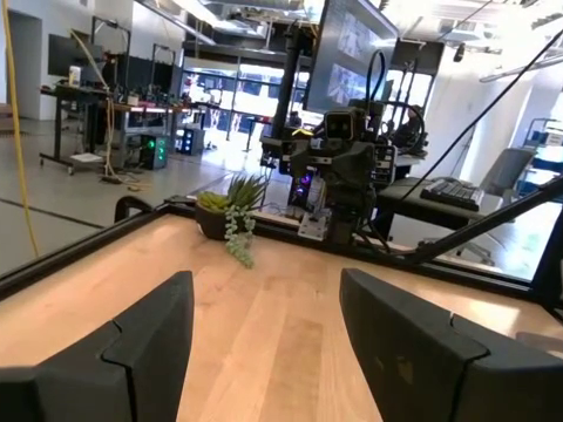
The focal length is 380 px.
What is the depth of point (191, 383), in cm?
34.1
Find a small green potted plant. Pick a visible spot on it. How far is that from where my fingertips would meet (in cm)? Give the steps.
Where the fingertips would meet: at (264, 281), depth: about 11.0 cm
Small green potted plant: at (224, 220), depth: about 68.1 cm
Forward = object depth - fingertip depth = 68.1 - 11.0 = 57.1 cm
Right of the fingertips: about -1.8 cm
Down from the fingertips: about -0.9 cm
Straight-line distance = sqrt(forward^2 + right^2 + down^2) = sqrt(57.1^2 + (-1.8)^2 + (-0.9)^2) = 57.1 cm
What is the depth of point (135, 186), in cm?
403.1
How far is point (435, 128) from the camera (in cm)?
499.1
